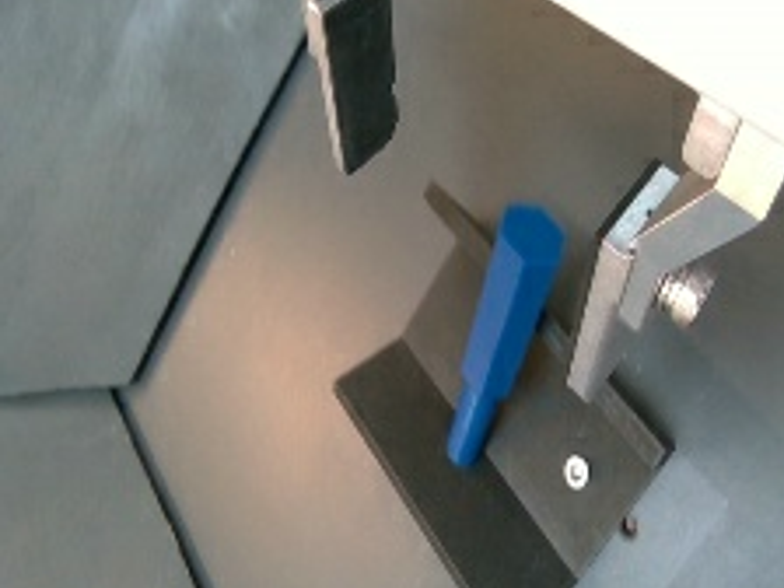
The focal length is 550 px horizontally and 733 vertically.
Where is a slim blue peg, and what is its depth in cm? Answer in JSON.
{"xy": [526, 253], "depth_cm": 16.7}
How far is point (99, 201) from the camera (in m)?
0.34
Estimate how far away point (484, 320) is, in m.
0.19
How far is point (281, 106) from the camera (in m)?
0.34
